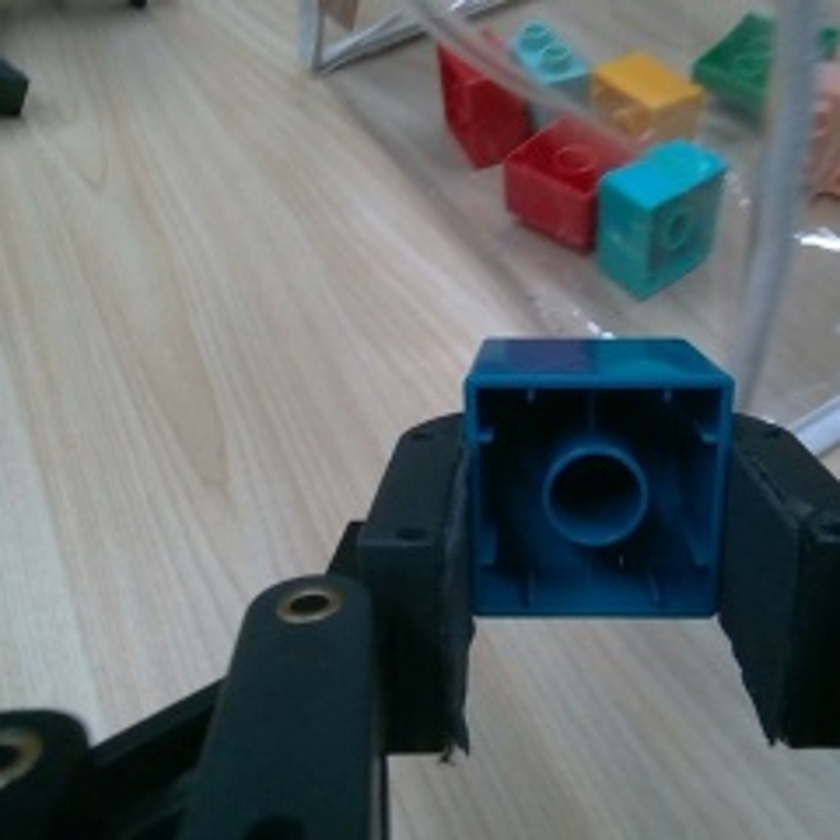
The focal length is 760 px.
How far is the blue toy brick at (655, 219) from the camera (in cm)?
21.2
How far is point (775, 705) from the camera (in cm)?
7.7
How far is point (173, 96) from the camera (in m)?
0.30
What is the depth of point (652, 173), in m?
0.21
